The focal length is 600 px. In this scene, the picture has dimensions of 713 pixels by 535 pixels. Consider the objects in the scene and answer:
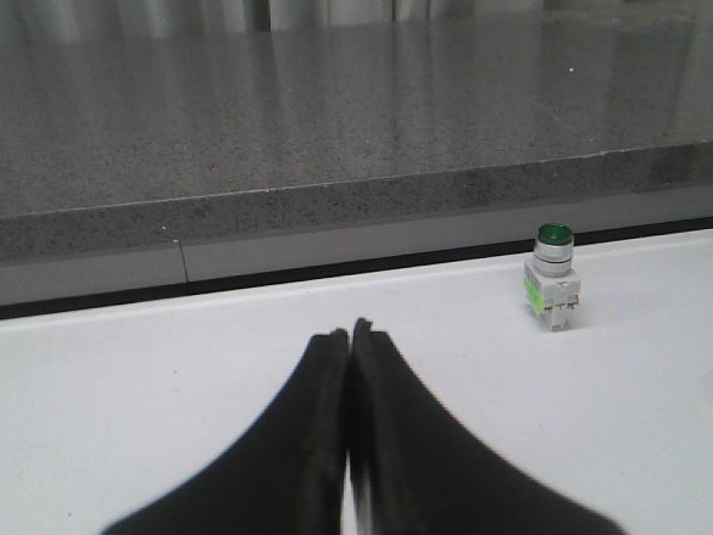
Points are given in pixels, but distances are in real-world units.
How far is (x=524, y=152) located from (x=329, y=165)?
17.3 cm

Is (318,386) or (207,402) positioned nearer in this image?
(318,386)

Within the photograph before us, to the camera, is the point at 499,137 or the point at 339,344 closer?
the point at 339,344

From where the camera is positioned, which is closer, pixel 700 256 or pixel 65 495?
pixel 65 495

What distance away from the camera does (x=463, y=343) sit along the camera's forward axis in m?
0.468

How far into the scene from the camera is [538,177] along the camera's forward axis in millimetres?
519

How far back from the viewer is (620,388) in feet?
1.382

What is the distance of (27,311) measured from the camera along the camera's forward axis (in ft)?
1.721

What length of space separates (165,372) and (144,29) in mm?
769

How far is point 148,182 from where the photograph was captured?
0.511 meters

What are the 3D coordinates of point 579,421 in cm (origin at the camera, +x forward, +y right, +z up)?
(39.9, 14.5, -9.9)

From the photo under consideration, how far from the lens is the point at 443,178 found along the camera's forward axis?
50.6 centimetres

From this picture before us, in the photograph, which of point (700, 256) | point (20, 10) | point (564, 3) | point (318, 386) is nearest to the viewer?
point (318, 386)

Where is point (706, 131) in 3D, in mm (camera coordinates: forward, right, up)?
(546, 318, 124)

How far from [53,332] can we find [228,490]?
0.491 meters

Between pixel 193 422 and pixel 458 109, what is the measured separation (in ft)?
1.376

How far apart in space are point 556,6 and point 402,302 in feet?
2.857

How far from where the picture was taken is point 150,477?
37.5cm

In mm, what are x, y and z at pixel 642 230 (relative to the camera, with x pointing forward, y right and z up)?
(591, 280, 36)

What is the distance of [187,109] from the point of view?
0.676 m

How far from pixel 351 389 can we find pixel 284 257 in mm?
435

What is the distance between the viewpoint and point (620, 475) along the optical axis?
0.363m

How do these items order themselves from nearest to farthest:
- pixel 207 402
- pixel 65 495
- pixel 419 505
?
pixel 419 505
pixel 65 495
pixel 207 402
